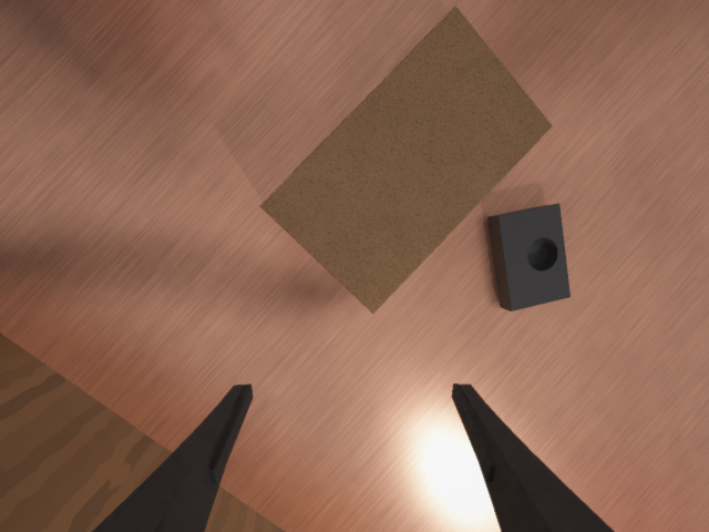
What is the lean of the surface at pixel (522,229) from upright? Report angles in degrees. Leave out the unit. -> 90
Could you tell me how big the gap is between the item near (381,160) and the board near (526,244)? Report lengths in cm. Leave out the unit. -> 3
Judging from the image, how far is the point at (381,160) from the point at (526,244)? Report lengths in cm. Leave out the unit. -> 13
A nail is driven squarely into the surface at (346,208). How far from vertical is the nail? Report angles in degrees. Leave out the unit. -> 0
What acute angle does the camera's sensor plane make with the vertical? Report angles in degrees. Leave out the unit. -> 80
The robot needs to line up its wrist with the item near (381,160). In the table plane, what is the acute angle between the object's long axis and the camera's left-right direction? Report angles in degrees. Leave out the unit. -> 46
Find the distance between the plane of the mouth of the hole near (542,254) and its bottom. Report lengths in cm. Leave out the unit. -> 1
